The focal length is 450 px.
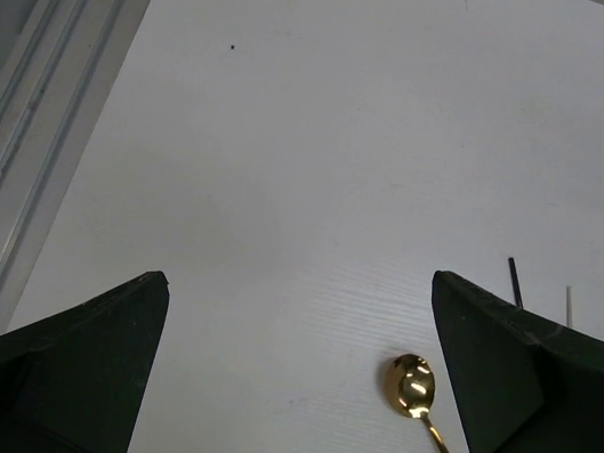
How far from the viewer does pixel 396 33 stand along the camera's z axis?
0.435 meters

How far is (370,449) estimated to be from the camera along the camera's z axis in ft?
1.016

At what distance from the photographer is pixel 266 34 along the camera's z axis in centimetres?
41.0

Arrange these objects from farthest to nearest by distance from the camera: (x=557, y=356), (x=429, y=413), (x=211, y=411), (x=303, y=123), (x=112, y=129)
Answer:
1. (x=303, y=123)
2. (x=112, y=129)
3. (x=429, y=413)
4. (x=211, y=411)
5. (x=557, y=356)

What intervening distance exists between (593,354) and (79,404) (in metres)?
0.102

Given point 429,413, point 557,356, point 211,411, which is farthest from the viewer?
point 429,413

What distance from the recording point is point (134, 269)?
0.324m

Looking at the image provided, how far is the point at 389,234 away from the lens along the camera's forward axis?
366mm

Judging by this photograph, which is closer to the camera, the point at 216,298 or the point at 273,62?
the point at 216,298

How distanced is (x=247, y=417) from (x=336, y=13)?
0.366 meters

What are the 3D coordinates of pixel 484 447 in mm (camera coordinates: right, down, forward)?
(44, 53, 104)

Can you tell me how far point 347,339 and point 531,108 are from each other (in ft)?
0.971

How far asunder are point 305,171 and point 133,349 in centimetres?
26.4

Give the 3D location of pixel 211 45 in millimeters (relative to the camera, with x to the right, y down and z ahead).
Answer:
(-79, -160, 396)

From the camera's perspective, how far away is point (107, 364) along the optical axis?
4.33 inches

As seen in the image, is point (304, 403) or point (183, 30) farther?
point (183, 30)

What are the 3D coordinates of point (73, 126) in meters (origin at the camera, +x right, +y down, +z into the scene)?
(-0.185, -0.082, 0.366)

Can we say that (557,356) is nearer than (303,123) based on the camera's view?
Yes

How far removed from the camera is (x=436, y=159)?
0.397 meters

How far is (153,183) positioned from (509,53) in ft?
1.227

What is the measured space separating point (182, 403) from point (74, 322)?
0.225 metres

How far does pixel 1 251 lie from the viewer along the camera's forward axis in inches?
12.92

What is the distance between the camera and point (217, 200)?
13.82 inches
